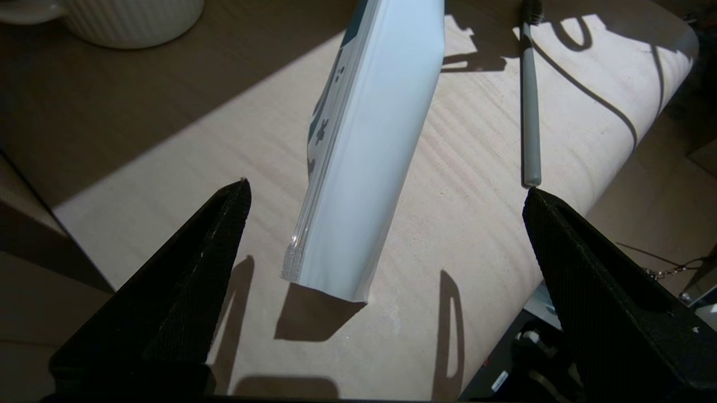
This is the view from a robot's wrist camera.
The distance from the camera to the spot at pixel (46, 200) is 17.9 cm.
The z-distance from the camera to the spot at pixel (440, 315) is 18.4 cm.
Measured point to point, the spot at pixel (330, 355) and the spot at pixel (521, 54) are 24.7 cm apart.
Comparing how far the spot at pixel (245, 214) and the spot at pixel (521, 54) are from the camera, the nearer is the spot at pixel (245, 214).
From the camera's viewpoint, the closer of the spot at pixel (330, 355) and the spot at pixel (397, 135) is the spot at pixel (397, 135).
Seen from the camera, the spot at pixel (675, 211) lies at a depth of 112.6 cm.
Taking depth into account, the spot at pixel (245, 214) and the spot at pixel (440, 315) are 11.4 cm apart.
